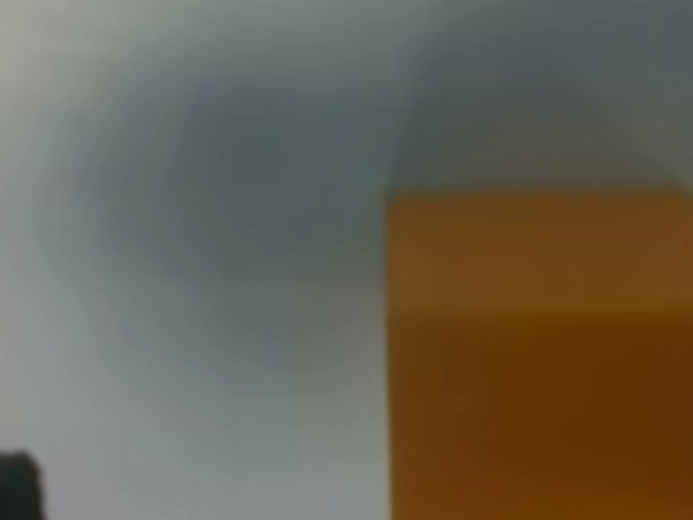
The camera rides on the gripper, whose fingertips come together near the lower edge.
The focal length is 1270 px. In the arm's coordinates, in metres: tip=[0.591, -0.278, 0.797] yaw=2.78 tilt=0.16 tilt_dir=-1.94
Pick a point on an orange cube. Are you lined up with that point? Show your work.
Orange cube: at (577, 415)
Spot straight below the gripper: (438, 458)
Offset right in the picture ≈ 0.013 m
Offset up in the picture ≈ 0.004 m
Picture right, in the arm's axes = (cos(yaw), sin(yaw)) = (cos(2.78), sin(2.78)) = (-0.935, 0.354)
Picture up, in the arm's axes = (-sin(yaw), cos(yaw)) = (-0.354, -0.935)
Move = offset right × picture right + offset up × picture up = 0.013 × (-0.935, 0.354) + 0.004 × (-0.354, -0.935) = (-0.014, 0.001) m
Target = tip + move = (0.591, -0.278) + (-0.014, 0.001) = (0.577, -0.277) m
Length of the move = √((-0.014)² + 0.001²) = 0.014 m
Lined up (within 0.02 m)? 0.014 < 0.02, so yes
